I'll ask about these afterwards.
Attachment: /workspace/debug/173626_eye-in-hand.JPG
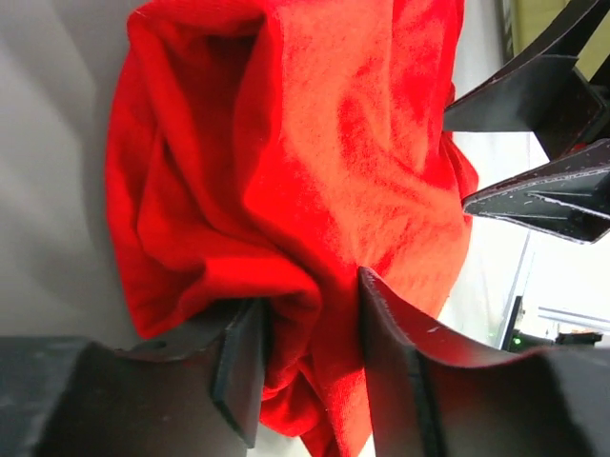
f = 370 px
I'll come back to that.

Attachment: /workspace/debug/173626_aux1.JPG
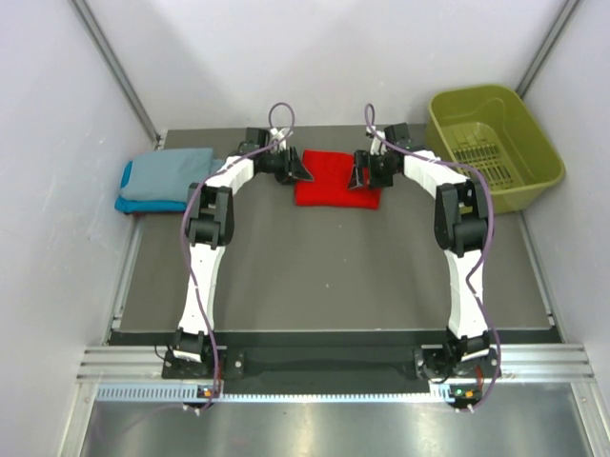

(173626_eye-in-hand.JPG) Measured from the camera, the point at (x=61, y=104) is 8.6 centimetres away.
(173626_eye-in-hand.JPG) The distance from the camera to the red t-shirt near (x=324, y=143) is 12.4 centimetres.
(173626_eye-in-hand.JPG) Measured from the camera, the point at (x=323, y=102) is 12.1 centimetres away.
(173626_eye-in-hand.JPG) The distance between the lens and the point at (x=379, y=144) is 15.1 centimetres.
